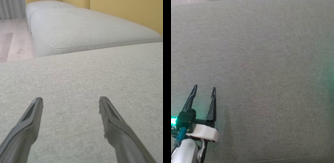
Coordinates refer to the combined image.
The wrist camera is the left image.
The camera is separated from point [83, 135] by 14.5 centimetres.
The depth of point [45, 62] is 30.2 centimetres.
Point [18, 102] and point [60, 71] are 9.9 centimetres apart.
